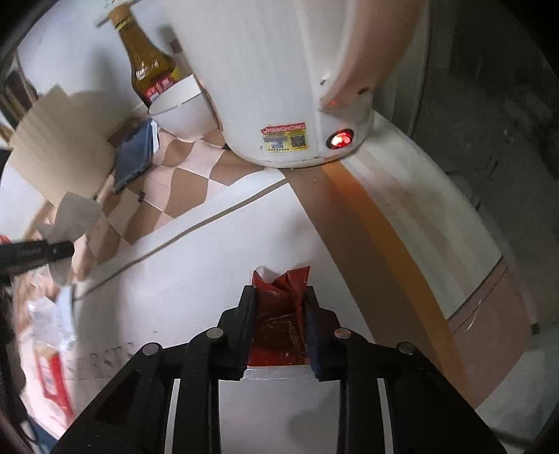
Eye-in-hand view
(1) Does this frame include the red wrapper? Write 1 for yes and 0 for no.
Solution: 1
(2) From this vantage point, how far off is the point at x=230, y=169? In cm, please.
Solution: 19.8 cm.
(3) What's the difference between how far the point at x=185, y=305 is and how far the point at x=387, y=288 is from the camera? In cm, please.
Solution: 2.3 cm.
